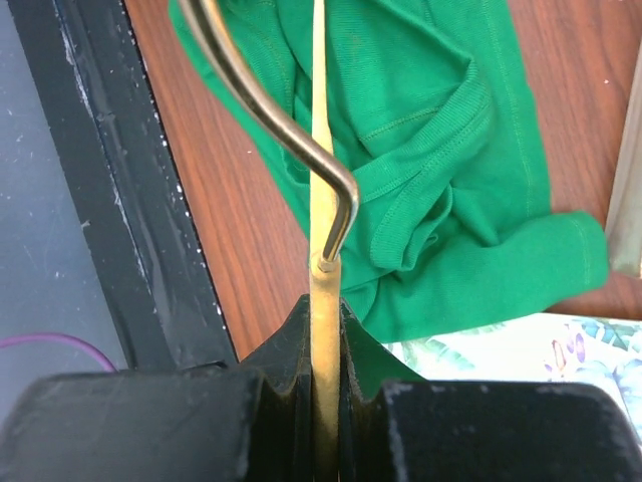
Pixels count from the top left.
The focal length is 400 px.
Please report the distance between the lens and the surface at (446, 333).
30.9 cm
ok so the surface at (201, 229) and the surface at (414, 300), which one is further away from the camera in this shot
The surface at (201, 229)
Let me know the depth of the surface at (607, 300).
28.4 cm
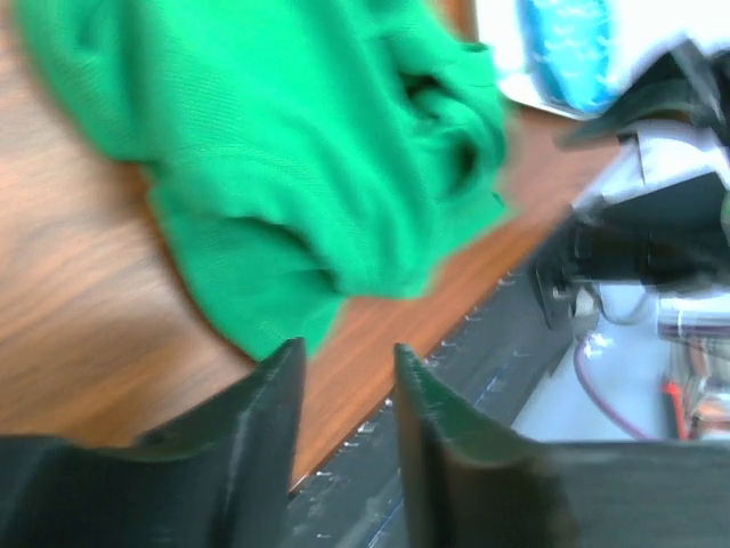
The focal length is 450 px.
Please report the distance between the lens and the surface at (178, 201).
15.5 cm
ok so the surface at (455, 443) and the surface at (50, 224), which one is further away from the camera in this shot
The surface at (50, 224)
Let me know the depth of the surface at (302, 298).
19.9 cm
